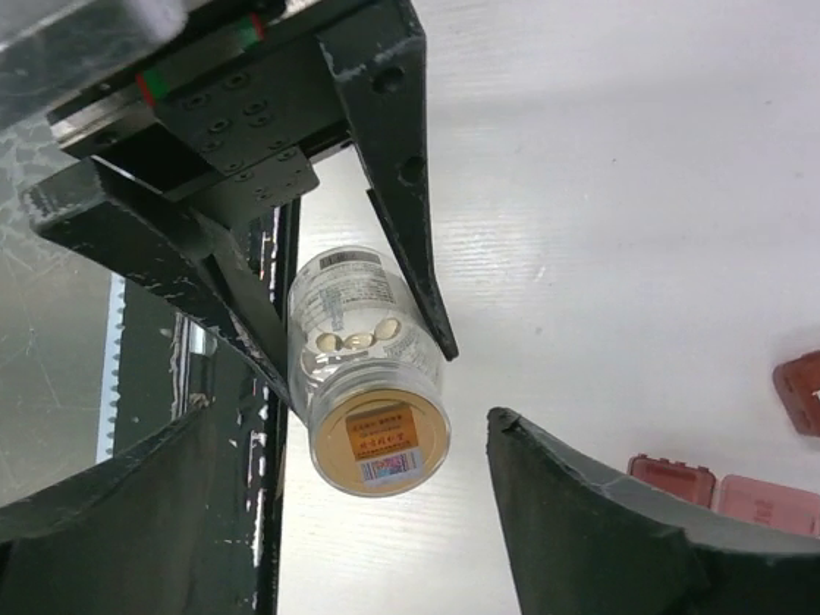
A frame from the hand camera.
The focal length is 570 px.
the red box seen at <682, 480> depth: 11 inches
the vial seen at <365, 360> z distance from camera: 6 inches
the red box seen at <682, 480> lateral displacement: 6 inches right
